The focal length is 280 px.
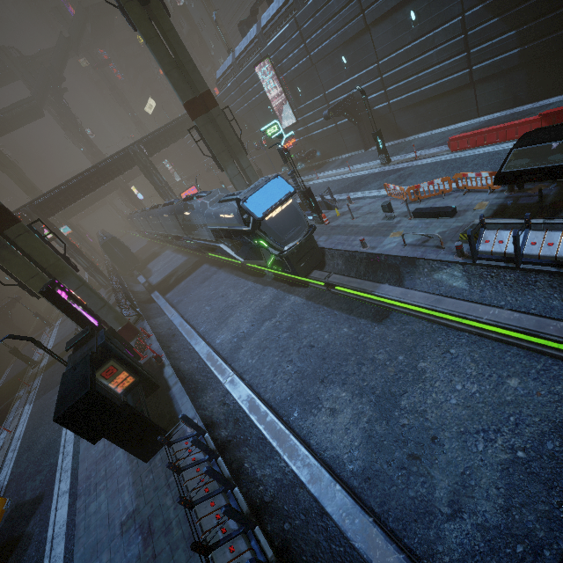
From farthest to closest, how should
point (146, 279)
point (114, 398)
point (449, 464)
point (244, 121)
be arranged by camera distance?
point (244, 121)
point (146, 279)
point (114, 398)
point (449, 464)

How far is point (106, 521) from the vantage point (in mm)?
8930

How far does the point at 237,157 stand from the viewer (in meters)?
21.0

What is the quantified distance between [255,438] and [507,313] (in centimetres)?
878

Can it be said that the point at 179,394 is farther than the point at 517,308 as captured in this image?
Yes

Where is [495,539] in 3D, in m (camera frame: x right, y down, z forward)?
(4.17, 5.03, 5.48)

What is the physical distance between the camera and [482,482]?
20.3 ft

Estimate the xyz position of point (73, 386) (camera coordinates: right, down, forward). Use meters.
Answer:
(-6.39, 3.23, 8.64)

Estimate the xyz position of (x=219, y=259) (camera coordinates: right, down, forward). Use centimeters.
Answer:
(-580, -210, 2633)

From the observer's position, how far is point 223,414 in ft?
36.1

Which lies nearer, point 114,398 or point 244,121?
point 114,398

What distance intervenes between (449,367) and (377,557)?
5144 millimetres

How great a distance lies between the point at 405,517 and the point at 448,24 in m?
24.7

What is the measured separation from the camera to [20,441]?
1600 cm

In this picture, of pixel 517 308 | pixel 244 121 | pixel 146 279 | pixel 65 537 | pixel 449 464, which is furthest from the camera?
pixel 244 121

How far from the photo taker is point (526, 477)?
5922 mm

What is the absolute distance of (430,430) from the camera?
7434 millimetres

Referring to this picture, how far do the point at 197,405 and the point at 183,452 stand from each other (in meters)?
2.70

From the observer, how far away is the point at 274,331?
14.1 meters

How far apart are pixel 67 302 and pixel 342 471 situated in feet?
46.1

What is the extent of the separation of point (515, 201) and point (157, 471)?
16.4m

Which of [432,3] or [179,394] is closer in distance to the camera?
[179,394]

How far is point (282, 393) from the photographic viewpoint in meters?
10.8
